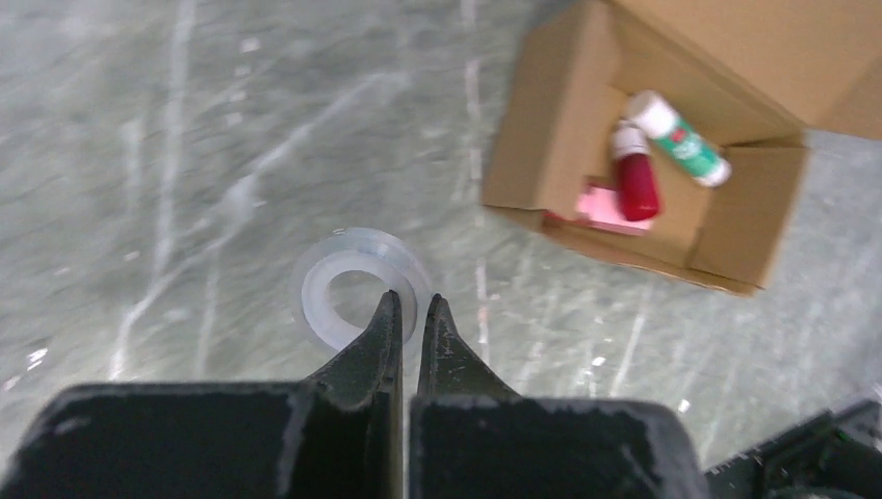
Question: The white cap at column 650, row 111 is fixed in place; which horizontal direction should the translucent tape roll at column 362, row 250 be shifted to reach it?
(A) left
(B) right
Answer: B

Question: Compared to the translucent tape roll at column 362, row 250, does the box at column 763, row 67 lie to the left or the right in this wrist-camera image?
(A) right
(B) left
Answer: A

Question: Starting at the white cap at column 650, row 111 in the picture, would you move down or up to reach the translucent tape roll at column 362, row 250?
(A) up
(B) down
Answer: B

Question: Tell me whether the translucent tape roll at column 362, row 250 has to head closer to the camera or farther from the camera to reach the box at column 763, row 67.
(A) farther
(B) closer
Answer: A

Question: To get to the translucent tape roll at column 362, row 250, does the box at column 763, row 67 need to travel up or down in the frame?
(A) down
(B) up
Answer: A

